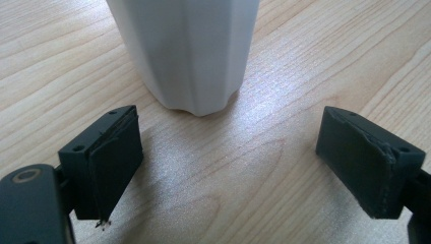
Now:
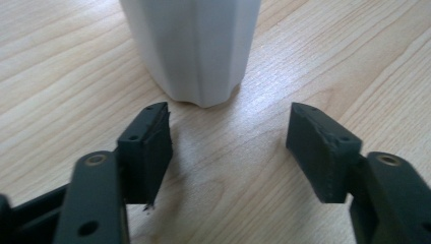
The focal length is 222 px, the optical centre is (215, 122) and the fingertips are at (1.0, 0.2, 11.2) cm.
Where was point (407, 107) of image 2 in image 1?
[418, 116]
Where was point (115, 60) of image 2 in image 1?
[106, 65]
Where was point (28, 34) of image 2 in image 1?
[16, 38]
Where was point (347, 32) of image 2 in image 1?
[351, 37]
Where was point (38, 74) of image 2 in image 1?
[23, 80]
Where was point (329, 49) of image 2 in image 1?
[333, 54]
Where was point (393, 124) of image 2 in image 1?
[405, 134]
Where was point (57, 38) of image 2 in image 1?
[46, 42]
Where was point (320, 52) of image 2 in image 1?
[323, 58]
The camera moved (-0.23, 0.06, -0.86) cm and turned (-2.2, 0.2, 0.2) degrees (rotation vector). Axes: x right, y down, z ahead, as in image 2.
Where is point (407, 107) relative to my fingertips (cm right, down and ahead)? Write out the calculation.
In image 1: (418, 116)
Lens distortion: small
With the camera's turn undone = (418, 116) rotated by (2.2, -0.2, -0.2) degrees = (417, 107)
Disparity in x = 417 - 407 = 10 px
Pixels from centre = 417 - 215 = 202 px
Depth = (focal length × move right - pixels from centre × move ahead) / disparity = (222 × (-0.23) - 202 × (-0.86)) / 10 = (-51.06 - (-173.72)) / 10 = 122.66 / 10 = 12.3 cm
Right of the camera ≈ 10.8 cm
Down from the camera ≈ -0.8 cm
Offset = (right, down, depth) - fingertips = (10.8, -0.8, 12.3) - (1.0, 0.2, 11.2) = (9.8, -1.0, 1.1) cm
Between the fingers? no
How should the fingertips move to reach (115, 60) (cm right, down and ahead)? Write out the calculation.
In image 1: (106, 65)
Lens distortion: small
With the camera's turn undone = (106, 65) rotated by (2.2, -0.2, -0.2) degrees = (104, 56)
Disparity in x = 104 - 115 = -11 px
Pixels from centre = 104 - 215 = -111 px
Depth = (focal length × move right - pixels from centre × move ahead) / disparity = (222 × (-0.23) - (-111) × (-0.86)) / (-11) = (-51.06 - 95.46) / (-11) = -146.52 / (-11) = 13.3 cm
Right of the camera = (x - centre x) × depth / focal length = (115 - 215) × 13.3 / 222 = -6.0 cm
Down from the camera = (y - centre y) × depth / focal length = (60 - 122) × 13.3 / 222 = -3.7 cm
Offset = (right, down, depth) - fingertips = (-6.0, -3.7, 13.3) - (1.0, 0.2, 11.2) = (-7.0, -3.9, 2.1) cm
Between the fingers? no
